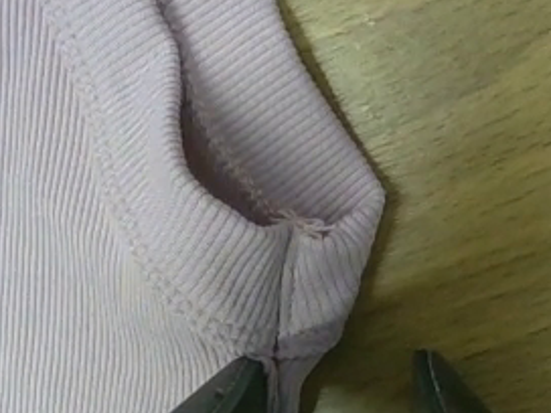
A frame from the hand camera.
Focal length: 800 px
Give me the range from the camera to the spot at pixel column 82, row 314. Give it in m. It's roughly 0.170 m from the lens.
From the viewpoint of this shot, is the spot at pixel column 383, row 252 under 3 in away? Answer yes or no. no
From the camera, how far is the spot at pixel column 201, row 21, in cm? Approximately 14.6 cm.
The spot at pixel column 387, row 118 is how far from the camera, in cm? It's roughly 14.0 cm from the lens.
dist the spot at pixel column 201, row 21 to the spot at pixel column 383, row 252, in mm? ~52 mm
